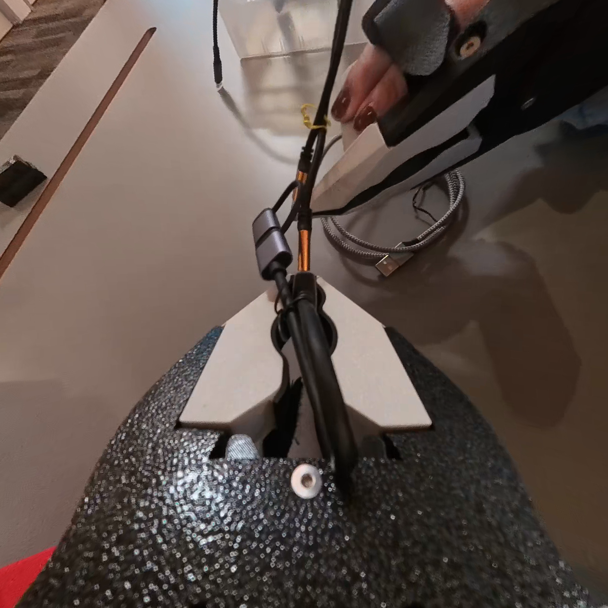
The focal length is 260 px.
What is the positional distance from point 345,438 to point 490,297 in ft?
0.535

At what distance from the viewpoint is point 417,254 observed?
7.58 inches

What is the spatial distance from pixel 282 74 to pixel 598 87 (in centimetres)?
30.0

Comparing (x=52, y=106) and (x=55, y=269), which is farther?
(x=52, y=106)

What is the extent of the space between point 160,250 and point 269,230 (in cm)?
17.8

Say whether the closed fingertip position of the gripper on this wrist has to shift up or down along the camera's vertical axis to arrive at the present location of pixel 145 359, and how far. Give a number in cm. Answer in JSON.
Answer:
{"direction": "down", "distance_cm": 6.1}

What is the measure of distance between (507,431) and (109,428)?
0.877 feet

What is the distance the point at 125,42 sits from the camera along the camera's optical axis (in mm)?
416

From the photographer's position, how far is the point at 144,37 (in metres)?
0.408

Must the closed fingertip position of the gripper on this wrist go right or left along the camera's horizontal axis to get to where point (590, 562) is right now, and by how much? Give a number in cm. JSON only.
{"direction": "right", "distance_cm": 13.6}

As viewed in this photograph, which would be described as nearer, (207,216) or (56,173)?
(207,216)

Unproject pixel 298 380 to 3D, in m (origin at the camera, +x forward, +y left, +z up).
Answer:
(0.178, 0.004, -0.053)

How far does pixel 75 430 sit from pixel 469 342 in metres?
0.294

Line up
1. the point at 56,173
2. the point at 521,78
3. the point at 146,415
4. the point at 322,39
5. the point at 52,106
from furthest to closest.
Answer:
the point at 52,106, the point at 56,173, the point at 322,39, the point at 521,78, the point at 146,415

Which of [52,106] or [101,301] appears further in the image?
[52,106]

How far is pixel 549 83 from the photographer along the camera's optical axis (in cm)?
10.2

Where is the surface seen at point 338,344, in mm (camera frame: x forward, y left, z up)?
(87, -12, -14)

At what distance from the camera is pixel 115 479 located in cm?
5.3

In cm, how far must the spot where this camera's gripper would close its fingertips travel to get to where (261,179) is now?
15.2

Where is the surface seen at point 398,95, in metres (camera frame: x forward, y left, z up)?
(0.113, -0.042, 0.093)

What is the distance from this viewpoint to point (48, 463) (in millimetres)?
192

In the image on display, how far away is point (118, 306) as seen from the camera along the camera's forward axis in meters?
0.231

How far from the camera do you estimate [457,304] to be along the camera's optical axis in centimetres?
17.4

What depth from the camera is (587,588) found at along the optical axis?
118 millimetres

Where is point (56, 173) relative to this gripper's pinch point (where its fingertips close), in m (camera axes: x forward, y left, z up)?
(0.172, 0.315, 0.151)

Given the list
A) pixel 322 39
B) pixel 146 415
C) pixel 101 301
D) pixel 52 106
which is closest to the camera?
pixel 146 415

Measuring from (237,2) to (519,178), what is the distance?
34.0 centimetres
